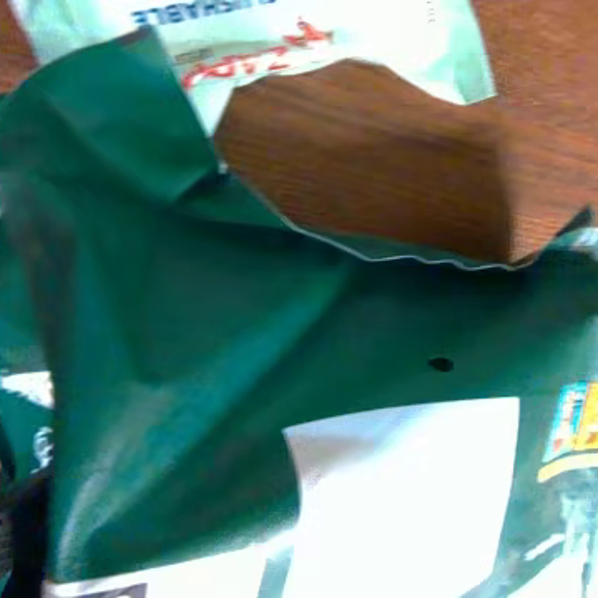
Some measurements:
Align with the cream snack bag near (235, 40): left or right?
Answer:
Left
For the hand to aim right at the cream snack bag near (235, 40), up or down according to its camera?
Answer:
Up
Estimate how much forward motion is left before the fingertips come level with the cream snack bag near (235, 40). Answer in centimeters. No need to be exact.
Answer:
10 centimeters
